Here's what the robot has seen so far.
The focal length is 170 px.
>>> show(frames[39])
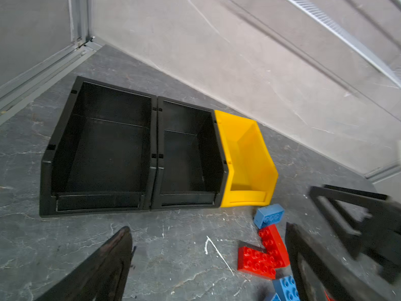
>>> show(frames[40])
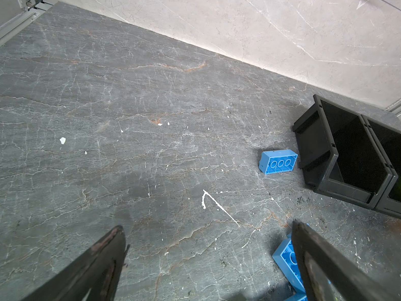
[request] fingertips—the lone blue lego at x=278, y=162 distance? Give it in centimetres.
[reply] Roughly 23.1 centimetres.
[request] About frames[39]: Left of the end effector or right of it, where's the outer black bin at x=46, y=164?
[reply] Confirmed: left.
